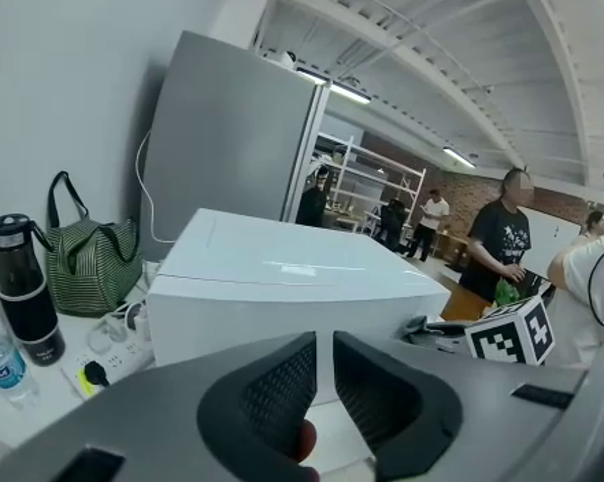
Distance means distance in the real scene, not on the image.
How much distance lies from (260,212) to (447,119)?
129.91 inches

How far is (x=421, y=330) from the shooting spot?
288mm

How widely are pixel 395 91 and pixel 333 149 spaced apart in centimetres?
132.3

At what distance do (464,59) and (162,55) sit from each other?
2480 mm

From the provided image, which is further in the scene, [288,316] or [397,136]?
[397,136]

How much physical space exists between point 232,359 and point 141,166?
809 mm

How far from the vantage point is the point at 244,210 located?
73.3cm

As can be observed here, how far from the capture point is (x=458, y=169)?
3308mm

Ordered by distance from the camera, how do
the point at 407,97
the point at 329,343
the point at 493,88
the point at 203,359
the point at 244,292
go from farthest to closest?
the point at 407,97
the point at 493,88
the point at 329,343
the point at 244,292
the point at 203,359

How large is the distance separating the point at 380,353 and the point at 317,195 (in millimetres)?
1738

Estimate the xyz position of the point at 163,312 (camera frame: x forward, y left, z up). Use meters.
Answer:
(0.172, 0.127, -0.067)

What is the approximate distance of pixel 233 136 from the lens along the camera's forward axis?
622 mm

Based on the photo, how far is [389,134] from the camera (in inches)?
119.01

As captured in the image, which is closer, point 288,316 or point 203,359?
point 203,359

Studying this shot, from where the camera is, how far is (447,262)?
3.491m

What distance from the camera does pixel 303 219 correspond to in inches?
72.64

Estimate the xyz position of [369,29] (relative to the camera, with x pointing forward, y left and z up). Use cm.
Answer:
(126.8, -56.6, 193.8)

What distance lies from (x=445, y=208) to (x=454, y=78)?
208.2 centimetres

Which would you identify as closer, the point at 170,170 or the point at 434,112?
the point at 170,170

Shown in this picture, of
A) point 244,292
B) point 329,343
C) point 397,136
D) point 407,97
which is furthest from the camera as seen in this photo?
point 397,136

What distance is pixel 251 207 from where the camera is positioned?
0.739 m

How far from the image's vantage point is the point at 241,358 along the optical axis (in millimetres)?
78

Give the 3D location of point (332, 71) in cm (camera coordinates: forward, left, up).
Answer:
(227.6, -36.3, 231.4)
